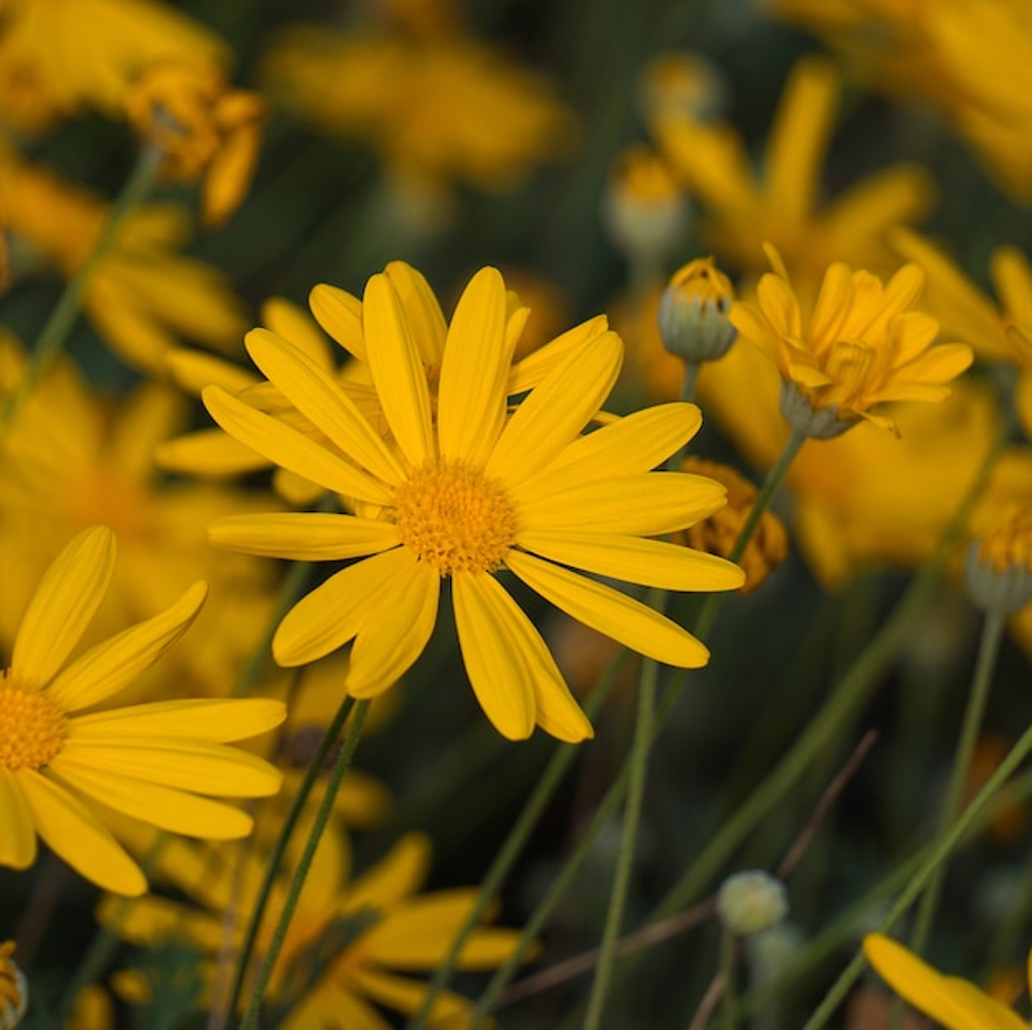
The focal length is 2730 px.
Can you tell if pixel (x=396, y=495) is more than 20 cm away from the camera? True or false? true
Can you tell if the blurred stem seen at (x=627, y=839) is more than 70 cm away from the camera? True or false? false
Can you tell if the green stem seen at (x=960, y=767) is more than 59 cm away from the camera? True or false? false
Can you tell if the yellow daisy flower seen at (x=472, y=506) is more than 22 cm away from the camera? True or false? true
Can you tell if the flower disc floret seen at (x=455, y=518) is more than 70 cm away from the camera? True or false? false
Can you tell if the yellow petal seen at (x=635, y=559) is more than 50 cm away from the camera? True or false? false
